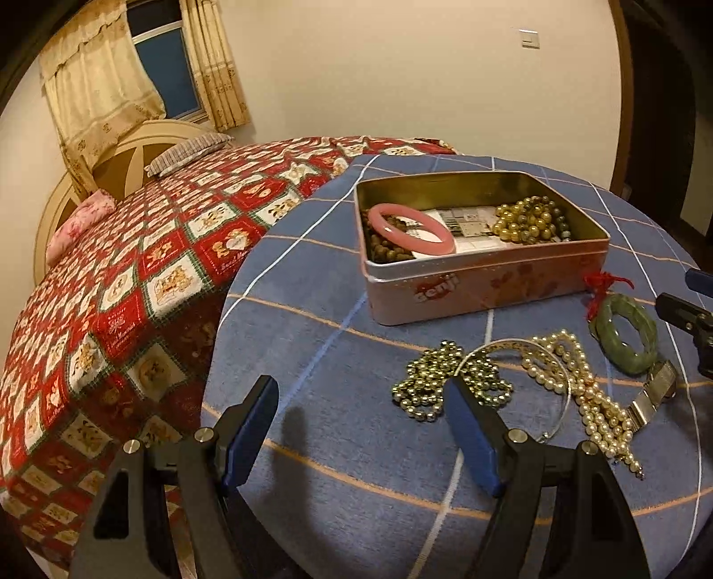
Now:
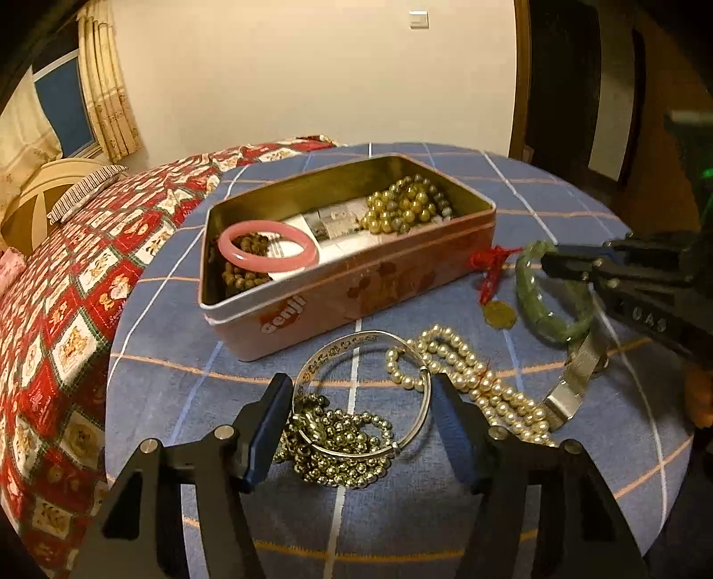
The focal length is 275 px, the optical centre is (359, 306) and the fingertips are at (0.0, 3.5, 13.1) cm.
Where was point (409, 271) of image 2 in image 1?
[538, 277]
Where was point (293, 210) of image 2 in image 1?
[428, 205]
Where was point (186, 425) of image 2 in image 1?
[319, 368]
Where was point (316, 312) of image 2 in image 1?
[460, 294]
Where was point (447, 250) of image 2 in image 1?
[569, 265]
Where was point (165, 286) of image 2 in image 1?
[297, 245]
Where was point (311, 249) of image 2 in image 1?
[451, 241]
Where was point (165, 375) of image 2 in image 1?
[298, 321]
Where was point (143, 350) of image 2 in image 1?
[271, 296]
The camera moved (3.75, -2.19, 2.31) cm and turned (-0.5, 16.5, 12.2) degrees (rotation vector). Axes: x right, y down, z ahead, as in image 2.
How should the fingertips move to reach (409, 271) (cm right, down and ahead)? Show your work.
In image 1: (538, 277)
Lens distortion: too large to triangulate
Depth ≈ 16.3 cm
Right of the camera = (x - centre x) * depth / focal length = (409 - 359) * 16.3 / 275 = 3.0 cm
Down from the camera = (y - centre y) * depth / focal length = (271 - 306) * 16.3 / 275 = -2.1 cm
Offset = (right, down, depth) - fingertips = (3.0, -2.1, 16.3) - (0.0, 3.5, 13.1) = (3.0, -5.6, 3.2) cm
If I closed now, would that point be between the fingertips? no
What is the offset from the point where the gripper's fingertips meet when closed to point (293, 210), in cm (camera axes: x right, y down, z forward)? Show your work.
In image 1: (428, 205)
Lens distortion: too large to triangulate
Depth ≈ 26.3 cm
Right of the camera ≈ -6.7 cm
Down from the camera ≈ -9.8 cm
Offset = (right, down, depth) - fingertips = (-6.7, -9.8, 26.3) - (0.0, 3.5, 13.1) = (-6.7, -13.3, 13.2) cm
If I closed now, would that point be between the fingertips? no
